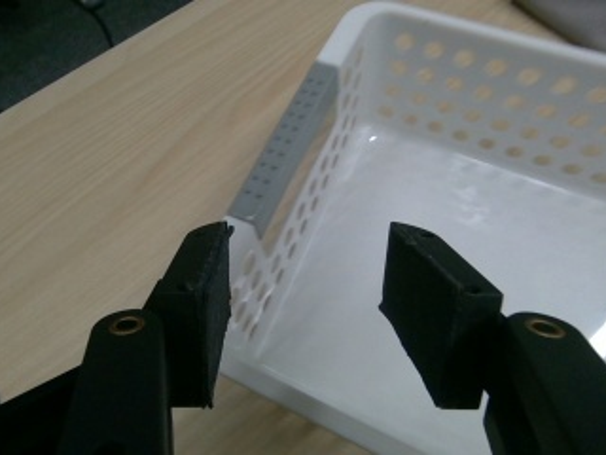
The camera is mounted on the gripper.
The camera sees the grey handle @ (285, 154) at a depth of 146 millimeters.
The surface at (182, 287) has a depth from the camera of 74 millimeters.
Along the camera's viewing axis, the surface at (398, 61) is 204 millimeters out.
